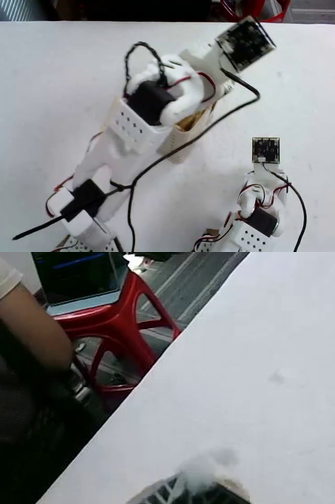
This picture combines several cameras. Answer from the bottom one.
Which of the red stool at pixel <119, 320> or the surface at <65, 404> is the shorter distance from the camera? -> The closer one is the surface at <65, 404>.
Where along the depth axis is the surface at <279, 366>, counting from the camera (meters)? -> It's about 0.46 m away.
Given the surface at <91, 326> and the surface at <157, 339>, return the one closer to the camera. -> The surface at <91, 326> sits closer.
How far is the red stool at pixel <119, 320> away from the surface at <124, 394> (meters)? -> Just about 0.29 m.
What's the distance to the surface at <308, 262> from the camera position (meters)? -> Roughly 0.55 m from the viewpoint.
